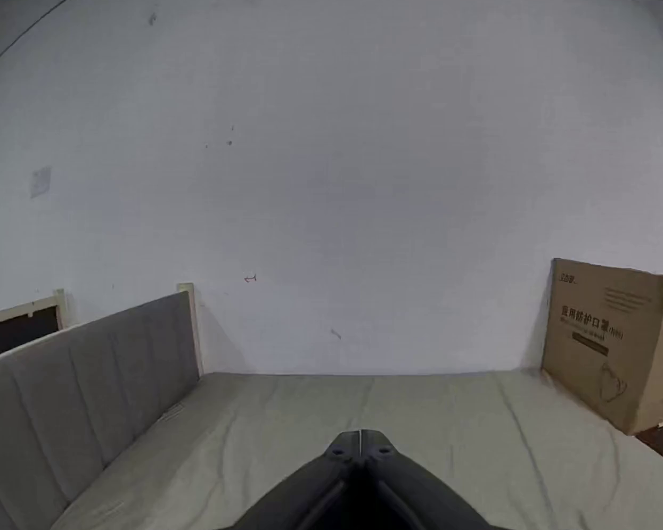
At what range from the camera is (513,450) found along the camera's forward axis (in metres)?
0.57

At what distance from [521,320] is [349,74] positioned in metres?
1.23

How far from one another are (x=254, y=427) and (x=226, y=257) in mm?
656

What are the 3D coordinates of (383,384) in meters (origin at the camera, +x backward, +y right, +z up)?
(-1.048, 0.189, -0.441)

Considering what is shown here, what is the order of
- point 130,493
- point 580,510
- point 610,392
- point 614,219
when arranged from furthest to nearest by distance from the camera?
1. point 614,219
2. point 610,392
3. point 130,493
4. point 580,510

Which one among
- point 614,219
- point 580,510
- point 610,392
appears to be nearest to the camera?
point 580,510

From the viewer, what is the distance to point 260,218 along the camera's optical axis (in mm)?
1140

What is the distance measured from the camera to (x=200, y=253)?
3.818ft

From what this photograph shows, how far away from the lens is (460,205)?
1083mm

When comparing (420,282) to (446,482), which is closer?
(446,482)

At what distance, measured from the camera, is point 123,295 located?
120.6cm

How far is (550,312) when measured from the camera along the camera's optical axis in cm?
107.1

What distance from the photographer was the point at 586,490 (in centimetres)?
36.7

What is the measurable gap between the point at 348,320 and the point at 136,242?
992mm

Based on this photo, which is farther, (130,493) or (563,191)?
(563,191)

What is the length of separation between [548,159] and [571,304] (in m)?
0.62

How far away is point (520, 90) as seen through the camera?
1.01 metres

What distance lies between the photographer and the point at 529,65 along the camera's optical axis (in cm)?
99.2

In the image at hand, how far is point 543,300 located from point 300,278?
102.5 cm

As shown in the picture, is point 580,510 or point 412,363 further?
point 412,363

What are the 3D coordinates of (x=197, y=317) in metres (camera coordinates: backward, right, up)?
(-1.179, -0.564, -0.206)

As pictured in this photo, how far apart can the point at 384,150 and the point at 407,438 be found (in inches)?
38.59

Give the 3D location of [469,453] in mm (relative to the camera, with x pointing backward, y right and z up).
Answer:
(-597, 342, -462)
